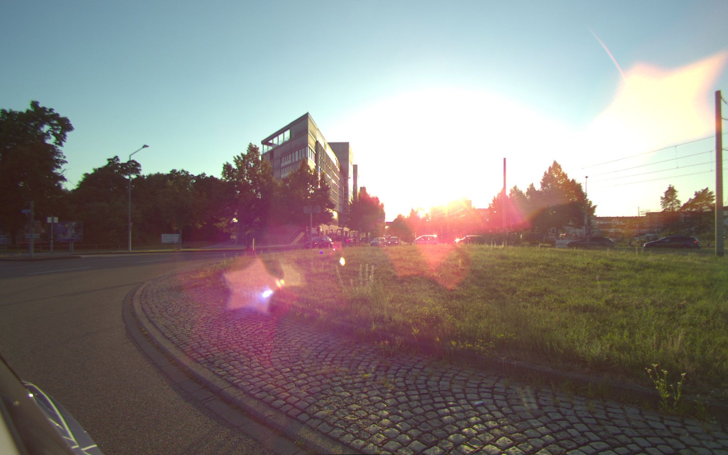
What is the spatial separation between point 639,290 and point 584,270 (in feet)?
12.4

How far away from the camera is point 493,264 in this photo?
40.9ft

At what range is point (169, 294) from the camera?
8753 millimetres

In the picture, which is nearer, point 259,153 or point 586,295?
point 586,295

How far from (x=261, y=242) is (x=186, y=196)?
102 feet

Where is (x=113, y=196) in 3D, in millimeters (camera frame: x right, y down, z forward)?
(-39149, -4529, 60618)

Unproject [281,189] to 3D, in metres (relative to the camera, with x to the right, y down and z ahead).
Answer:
(-10.70, -5.03, 52.67)

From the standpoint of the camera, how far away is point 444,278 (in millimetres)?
9297

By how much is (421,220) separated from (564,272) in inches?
2735

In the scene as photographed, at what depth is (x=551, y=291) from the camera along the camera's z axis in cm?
734

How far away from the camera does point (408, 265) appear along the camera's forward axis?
1296 cm

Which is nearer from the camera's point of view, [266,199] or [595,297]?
[595,297]

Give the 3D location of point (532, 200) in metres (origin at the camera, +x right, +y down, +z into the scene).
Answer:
(31.83, -4.63, 68.97)

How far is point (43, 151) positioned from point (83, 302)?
4248 centimetres

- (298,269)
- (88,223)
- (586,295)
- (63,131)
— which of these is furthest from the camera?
(88,223)

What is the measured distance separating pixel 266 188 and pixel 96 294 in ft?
138

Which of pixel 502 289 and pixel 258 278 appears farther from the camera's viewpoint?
pixel 258 278

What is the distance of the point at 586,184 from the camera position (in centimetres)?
5685

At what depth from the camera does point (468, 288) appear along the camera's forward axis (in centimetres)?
809

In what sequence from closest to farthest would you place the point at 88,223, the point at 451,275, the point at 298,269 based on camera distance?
the point at 451,275
the point at 298,269
the point at 88,223

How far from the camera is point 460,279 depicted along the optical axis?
9.39 meters

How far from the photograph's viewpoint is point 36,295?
9.47 m

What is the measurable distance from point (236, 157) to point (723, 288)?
4856 centimetres
